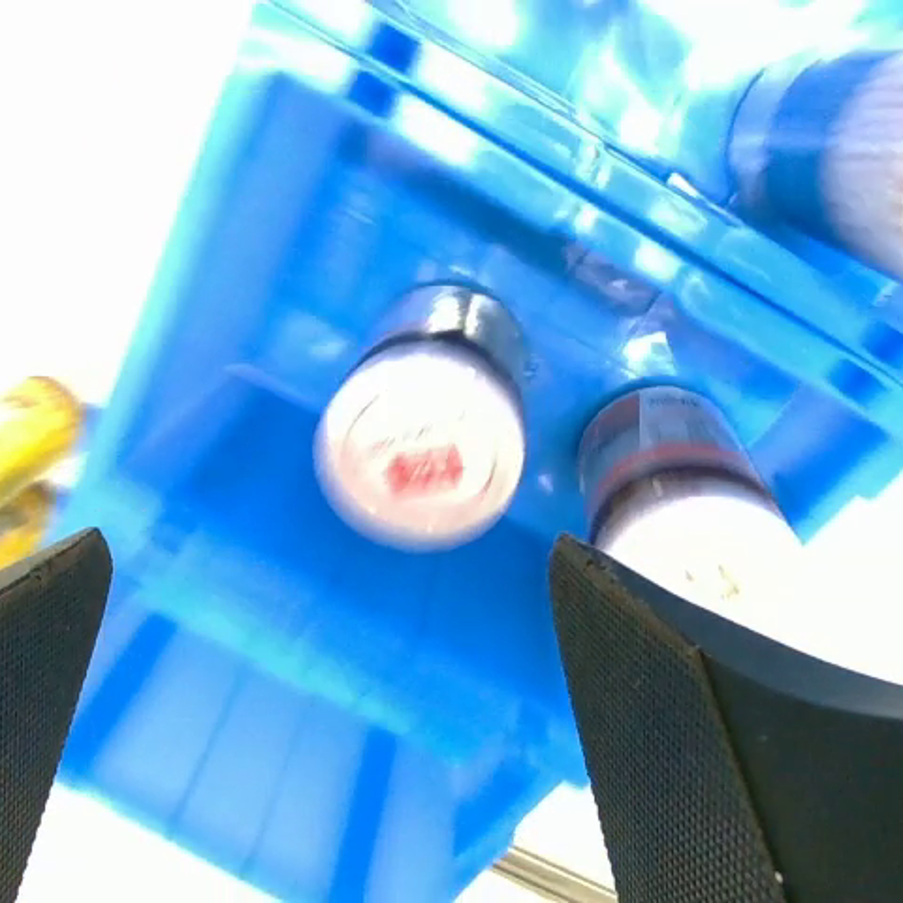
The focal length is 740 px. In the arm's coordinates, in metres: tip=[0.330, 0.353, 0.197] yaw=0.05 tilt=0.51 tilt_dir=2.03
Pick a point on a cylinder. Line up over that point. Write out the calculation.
Cylinder: pixel (422, 431)
Going straight down, the gripper lands at: (395, 412)
Offset right in the picture ≈ 0.008 m
Offset up in the picture ≈ -0.005 m
Picture right, in the arm's axes = (cos(yaw), sin(yaw)) = (cos(0.05), sin(0.05)) = (0.999, 0.050)
Picture up, in the arm's axes = (-sin(yaw), cos(yaw)) = (-0.050, 0.999)
Move = offset right × picture right + offset up × picture up = 0.008 × (0.999, 0.050) + (-0.005) × (-0.050, 0.999) = (0.008, -0.005) m
Goal = tip + move = (0.330, 0.353) + (0.008, -0.005) = (0.338, 0.348) m
Length of the move = √(0.008² + (-0.005)²) = 0.009 m
Lined up before the move (within 0.02 m)? 0.009 < 0.02, so yes
